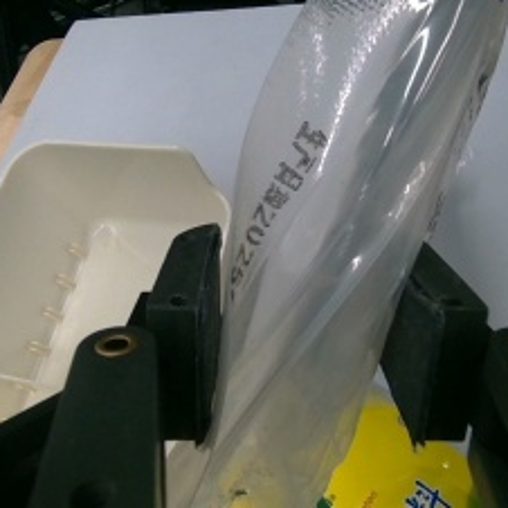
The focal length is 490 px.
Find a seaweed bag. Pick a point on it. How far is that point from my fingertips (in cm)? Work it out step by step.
Where the fingertips would meet: pixel (289, 266), depth ≈ 11.2 cm
Seaweed bag: pixel (383, 68), depth ≈ 7.4 cm
Ahead = object depth - fingertip depth = 7.4 - 11.2 = -3.8 cm
Right of the fingertips ≈ 1.1 cm
Down from the fingertips ≈ -3.2 cm
Total distance = sqrt(ahead^2 + right^2 + down^2) = sqrt((-3.8)^2 + 1.1^2 + (-3.2)^2) = 5.1 cm
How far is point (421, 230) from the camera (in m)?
0.081
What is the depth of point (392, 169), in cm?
7.6
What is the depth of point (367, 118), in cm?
7.5
